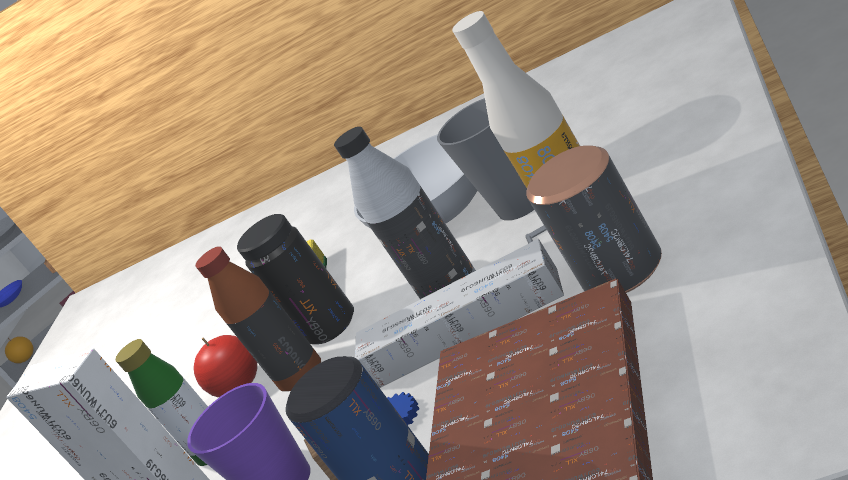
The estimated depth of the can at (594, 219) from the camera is 90.7 centimetres.
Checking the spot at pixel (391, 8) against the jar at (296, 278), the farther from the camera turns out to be the spot at pixel (391, 8).
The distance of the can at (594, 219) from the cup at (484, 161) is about 22.1 centimetres.
